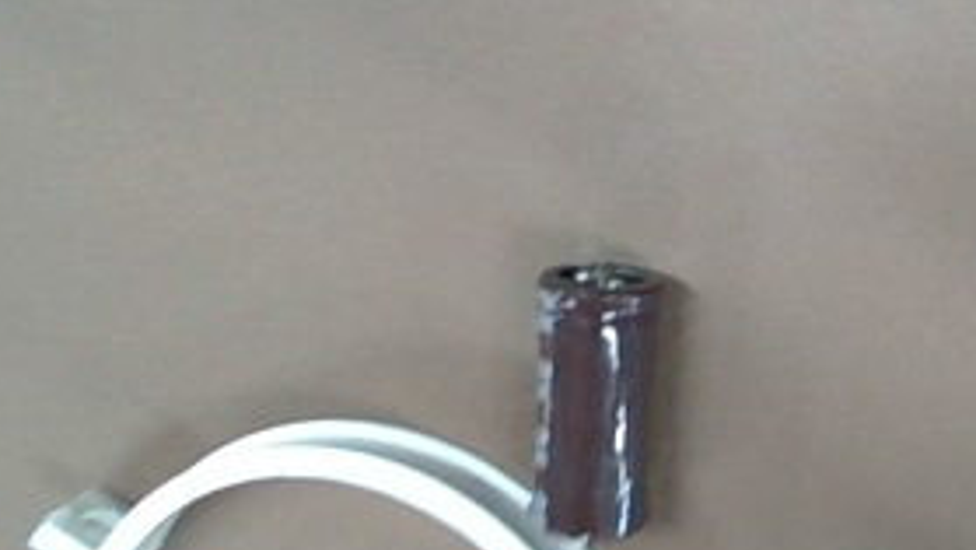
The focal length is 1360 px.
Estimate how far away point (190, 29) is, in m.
0.351
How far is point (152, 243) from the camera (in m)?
0.365
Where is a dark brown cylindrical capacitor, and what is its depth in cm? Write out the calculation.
Position in the image: (596, 306)
Endpoints: (597, 534), (603, 264)
Span in pixels = √((603 - 597)² + (534 - 264)²) = 270 px
True span ≈ 6.4 cm
Depth = focal length × true span / span in pixels = 1360 × 6.4 / 270 = 32.2 cm
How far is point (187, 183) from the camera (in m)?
0.360
